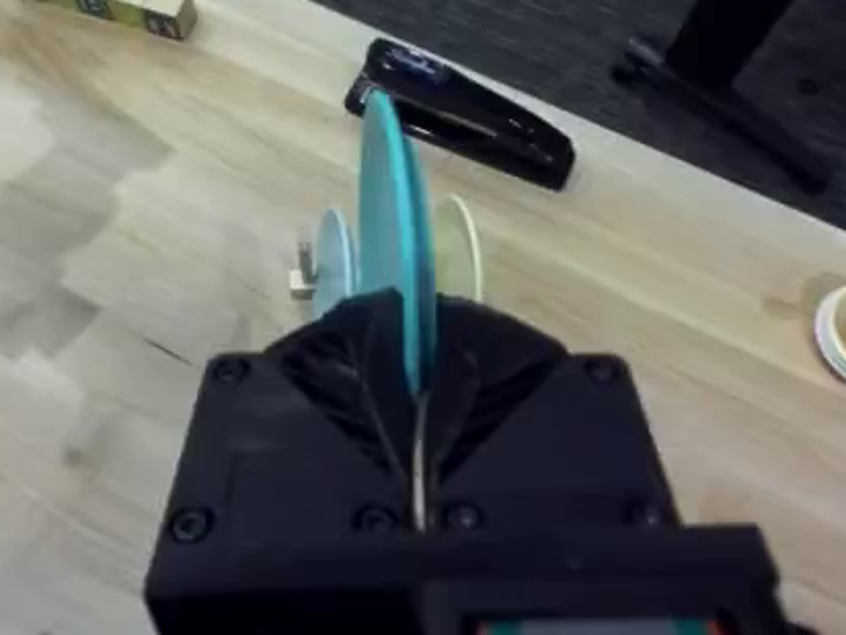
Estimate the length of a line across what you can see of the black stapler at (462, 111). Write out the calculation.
Real span ≈ 17.2 cm
Opposite edges: (360, 72), (574, 155)
Span in the image = sqrt((574 - 360)^2 + (155 - 72)^2) = 230 px
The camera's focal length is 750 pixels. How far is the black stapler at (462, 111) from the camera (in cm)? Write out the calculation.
Depth = focal length * real span / span in the image = 750 * 17.2 / 230 = 56.1 cm
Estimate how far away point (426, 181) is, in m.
0.578
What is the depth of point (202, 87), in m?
0.599
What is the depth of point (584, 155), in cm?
59.9
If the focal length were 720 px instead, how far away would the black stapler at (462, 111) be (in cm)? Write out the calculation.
Depth = focal length * real span / span in the image = 720 * 17.2 / 230 = 53.8 cm
